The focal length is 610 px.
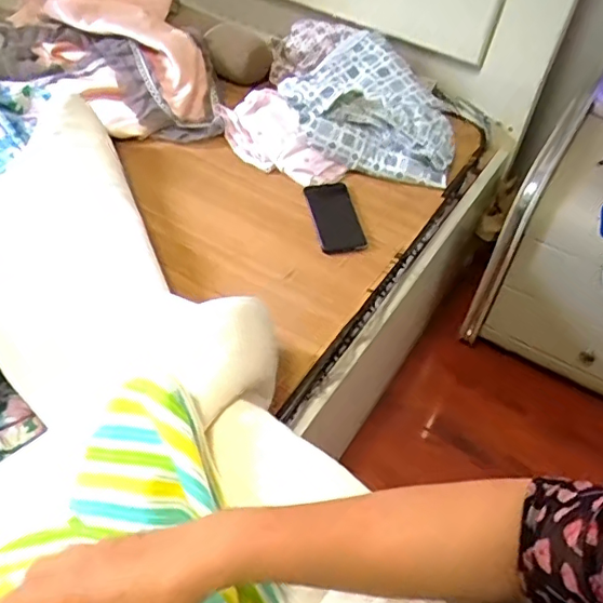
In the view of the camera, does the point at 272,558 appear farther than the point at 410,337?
No

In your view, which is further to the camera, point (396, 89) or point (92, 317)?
point (396, 89)

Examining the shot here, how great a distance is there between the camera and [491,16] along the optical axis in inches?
44.22

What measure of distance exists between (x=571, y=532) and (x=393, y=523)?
0.326 ft

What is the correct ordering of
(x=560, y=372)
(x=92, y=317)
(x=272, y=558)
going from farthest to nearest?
(x=560, y=372), (x=92, y=317), (x=272, y=558)

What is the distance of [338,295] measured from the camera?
0.88 m

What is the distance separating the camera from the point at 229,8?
4.336ft

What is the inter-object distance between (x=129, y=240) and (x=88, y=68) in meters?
0.52

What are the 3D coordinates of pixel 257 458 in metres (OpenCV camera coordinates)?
(-0.041, 0.147, 0.572)

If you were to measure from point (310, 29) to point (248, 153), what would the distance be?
1.004ft

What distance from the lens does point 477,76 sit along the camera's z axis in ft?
3.77

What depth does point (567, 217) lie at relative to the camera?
3.767ft

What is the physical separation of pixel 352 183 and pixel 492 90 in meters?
0.35

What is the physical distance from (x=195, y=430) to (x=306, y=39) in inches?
36.05

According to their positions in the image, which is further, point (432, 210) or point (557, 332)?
point (557, 332)

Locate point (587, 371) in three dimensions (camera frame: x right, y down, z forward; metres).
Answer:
(0.572, 0.139, 1.221)

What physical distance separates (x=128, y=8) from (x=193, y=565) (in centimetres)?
112.6

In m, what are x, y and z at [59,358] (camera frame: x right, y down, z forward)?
(-0.304, 0.071, 0.767)

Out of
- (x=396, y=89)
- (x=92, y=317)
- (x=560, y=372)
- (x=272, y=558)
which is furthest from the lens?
(x=560, y=372)

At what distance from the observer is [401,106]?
1.08 m

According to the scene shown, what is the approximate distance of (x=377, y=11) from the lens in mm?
1547

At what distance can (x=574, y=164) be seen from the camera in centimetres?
110.8

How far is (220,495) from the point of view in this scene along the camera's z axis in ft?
1.84
